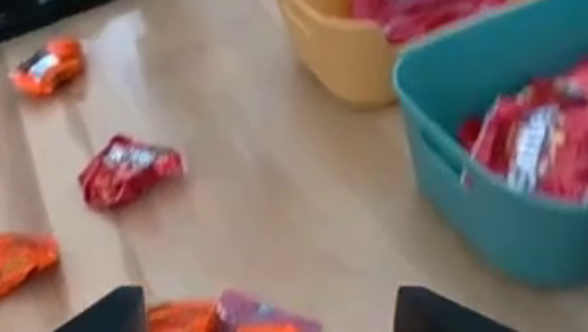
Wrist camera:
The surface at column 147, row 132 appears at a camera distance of 0.492m.
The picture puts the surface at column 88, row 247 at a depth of 0.409m.
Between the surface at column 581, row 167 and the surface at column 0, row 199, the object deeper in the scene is the surface at column 0, row 199.
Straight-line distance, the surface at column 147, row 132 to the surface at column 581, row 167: 0.299m.
